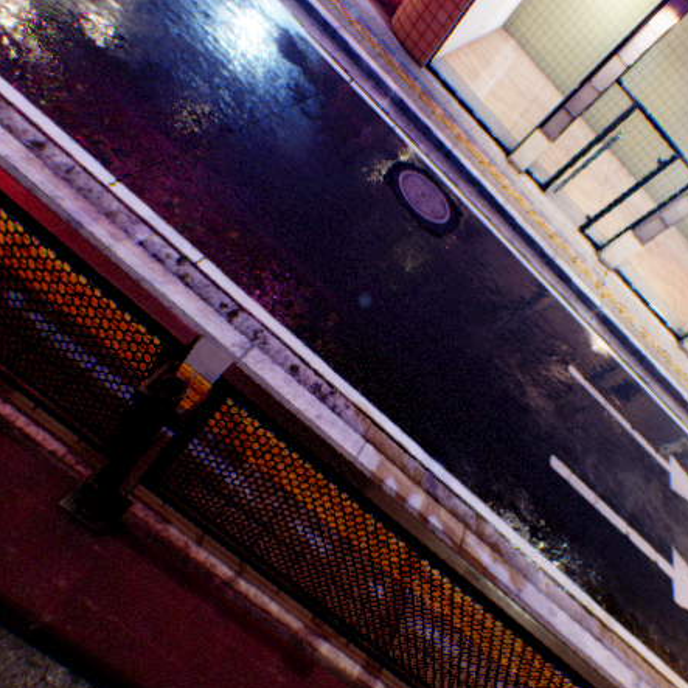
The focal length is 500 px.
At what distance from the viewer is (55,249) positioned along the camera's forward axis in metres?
1.68

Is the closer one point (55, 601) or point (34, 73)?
point (55, 601)

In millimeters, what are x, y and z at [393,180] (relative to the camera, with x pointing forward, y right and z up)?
(7836, 823, 2510)

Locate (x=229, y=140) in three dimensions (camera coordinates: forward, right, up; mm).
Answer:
(6235, -1311, 2391)

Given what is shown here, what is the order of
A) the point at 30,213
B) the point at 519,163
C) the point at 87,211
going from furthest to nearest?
the point at 519,163 > the point at 87,211 > the point at 30,213

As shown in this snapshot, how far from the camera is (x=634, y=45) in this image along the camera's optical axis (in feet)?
27.2

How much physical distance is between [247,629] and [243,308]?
3181 millimetres

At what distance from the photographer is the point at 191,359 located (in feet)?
14.0

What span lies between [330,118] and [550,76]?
1127 centimetres

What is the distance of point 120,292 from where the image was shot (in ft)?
5.47

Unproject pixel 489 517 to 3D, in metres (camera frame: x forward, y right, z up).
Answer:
(5.35, 1.67, -1.97)

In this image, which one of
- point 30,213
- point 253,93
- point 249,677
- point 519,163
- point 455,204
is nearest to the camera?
point 30,213

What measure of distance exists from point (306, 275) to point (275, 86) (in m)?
3.29

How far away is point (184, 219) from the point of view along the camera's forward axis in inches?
207

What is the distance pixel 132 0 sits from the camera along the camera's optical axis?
259 inches

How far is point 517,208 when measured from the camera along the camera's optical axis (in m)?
9.42

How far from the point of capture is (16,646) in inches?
104

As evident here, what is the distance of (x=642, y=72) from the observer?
1418 centimetres

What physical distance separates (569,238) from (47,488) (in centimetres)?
1029

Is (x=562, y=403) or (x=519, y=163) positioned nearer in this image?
(x=562, y=403)

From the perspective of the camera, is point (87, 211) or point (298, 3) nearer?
point (87, 211)

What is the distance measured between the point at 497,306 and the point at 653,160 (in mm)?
11793

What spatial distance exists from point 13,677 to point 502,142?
11312mm
